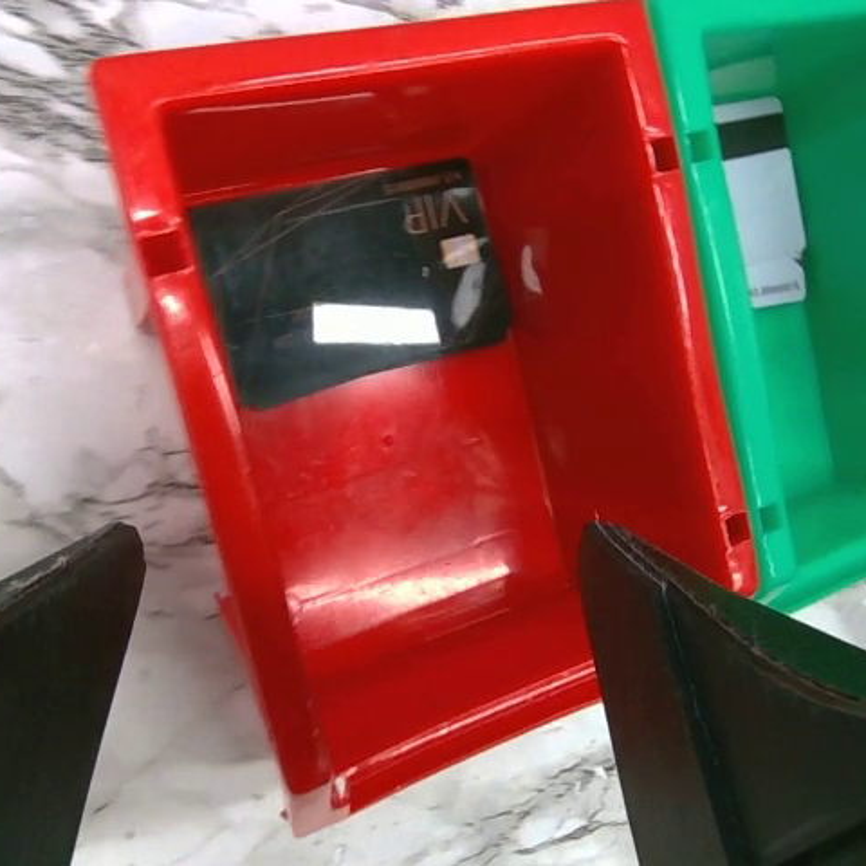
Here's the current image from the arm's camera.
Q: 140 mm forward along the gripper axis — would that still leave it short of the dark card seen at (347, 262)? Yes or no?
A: no
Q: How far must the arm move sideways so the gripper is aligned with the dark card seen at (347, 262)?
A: 7 mm to the left
